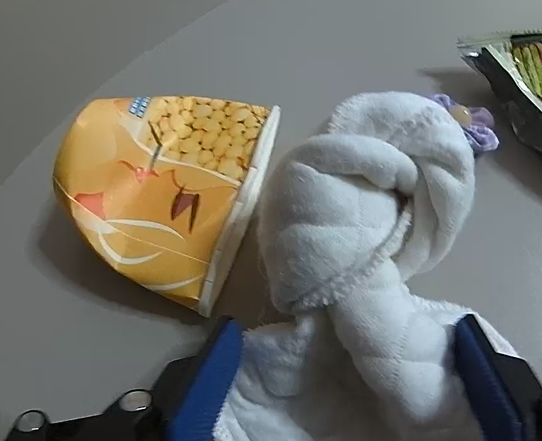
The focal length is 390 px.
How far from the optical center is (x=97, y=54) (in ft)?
0.752

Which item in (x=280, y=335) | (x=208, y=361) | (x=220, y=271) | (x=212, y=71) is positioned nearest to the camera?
(x=208, y=361)

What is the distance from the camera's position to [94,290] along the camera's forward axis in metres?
0.160

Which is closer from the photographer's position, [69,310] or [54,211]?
[69,310]

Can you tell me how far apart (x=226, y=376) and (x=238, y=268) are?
0.057 m

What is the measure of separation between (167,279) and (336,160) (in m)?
0.075

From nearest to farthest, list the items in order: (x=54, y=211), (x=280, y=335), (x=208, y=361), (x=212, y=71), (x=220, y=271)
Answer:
(x=208, y=361), (x=280, y=335), (x=220, y=271), (x=54, y=211), (x=212, y=71)

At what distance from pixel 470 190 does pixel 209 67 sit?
0.179m

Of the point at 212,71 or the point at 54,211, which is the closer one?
the point at 54,211

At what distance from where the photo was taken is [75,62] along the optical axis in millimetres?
220

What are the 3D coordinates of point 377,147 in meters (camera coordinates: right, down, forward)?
(0.028, -0.020, 0.101)

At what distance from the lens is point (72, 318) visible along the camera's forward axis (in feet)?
0.509

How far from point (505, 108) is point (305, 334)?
156mm

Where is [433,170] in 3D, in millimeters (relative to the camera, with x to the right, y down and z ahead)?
(47, -15, 106)

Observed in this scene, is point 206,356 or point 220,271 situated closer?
point 206,356

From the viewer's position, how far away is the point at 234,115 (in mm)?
173

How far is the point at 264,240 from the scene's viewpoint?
115mm

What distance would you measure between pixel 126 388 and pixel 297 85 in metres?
0.170

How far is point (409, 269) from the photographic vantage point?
0.379ft

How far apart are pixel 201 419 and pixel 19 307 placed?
0.457ft

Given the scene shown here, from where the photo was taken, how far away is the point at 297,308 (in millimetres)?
110

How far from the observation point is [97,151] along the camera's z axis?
14.6 centimetres

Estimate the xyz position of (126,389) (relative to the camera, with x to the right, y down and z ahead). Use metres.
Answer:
(-0.059, 0.064, 0.135)
